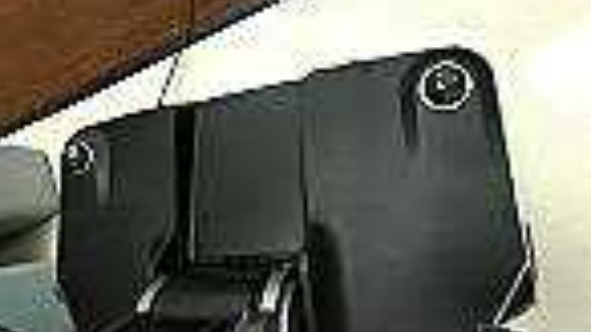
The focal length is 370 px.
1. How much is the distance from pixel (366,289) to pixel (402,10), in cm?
about 54.3 cm
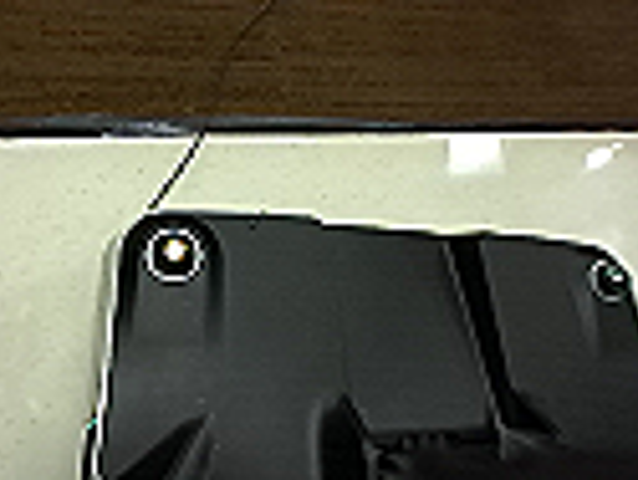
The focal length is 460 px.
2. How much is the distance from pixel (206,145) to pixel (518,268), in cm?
about 51.8 cm
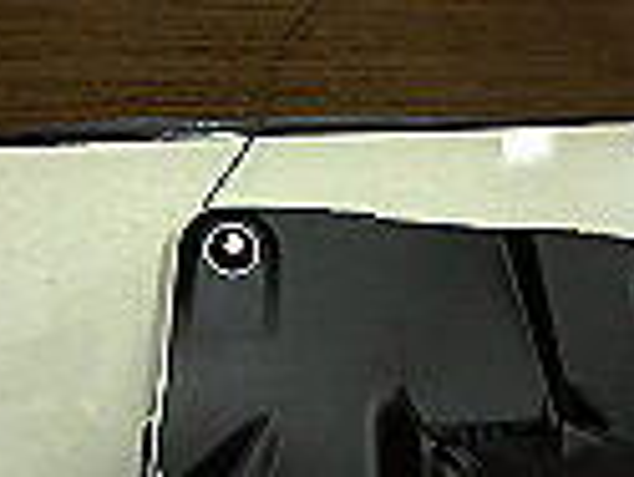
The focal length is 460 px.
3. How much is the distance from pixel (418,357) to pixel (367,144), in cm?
about 48.4 cm
